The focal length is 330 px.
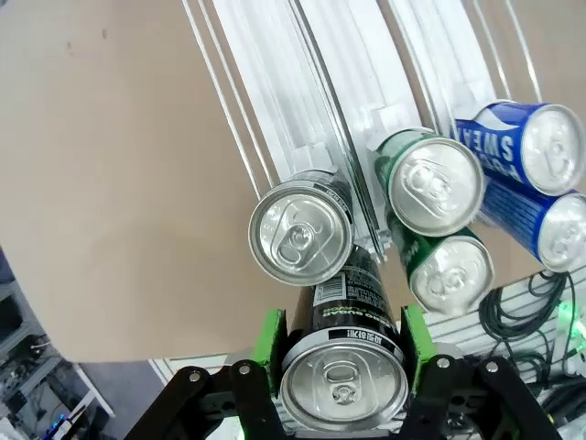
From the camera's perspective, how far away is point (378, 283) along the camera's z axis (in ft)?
0.55

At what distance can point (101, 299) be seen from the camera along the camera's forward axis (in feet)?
1.31

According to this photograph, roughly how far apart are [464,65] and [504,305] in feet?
1.36

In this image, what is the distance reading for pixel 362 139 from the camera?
0.28 meters

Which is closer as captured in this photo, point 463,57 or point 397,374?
point 397,374

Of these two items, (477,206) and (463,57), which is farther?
(463,57)

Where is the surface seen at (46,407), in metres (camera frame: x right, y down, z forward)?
(-2.085, 1.562, 1.938)

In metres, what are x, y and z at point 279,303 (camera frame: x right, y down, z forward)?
(-0.013, 0.088, 0.357)

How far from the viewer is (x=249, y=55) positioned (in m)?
0.27

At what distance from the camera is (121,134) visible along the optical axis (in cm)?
31.8

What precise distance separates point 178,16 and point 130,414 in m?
2.50

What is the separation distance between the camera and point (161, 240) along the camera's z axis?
353 mm

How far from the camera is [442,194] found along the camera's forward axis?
15.7 centimetres

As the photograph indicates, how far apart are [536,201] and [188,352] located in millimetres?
415

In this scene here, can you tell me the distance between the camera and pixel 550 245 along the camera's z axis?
0.15 metres

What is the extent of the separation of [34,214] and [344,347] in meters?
0.47

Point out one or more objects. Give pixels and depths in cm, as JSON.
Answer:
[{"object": "beverage can", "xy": [341, 380], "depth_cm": 10.8}]

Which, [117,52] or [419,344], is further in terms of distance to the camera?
[117,52]
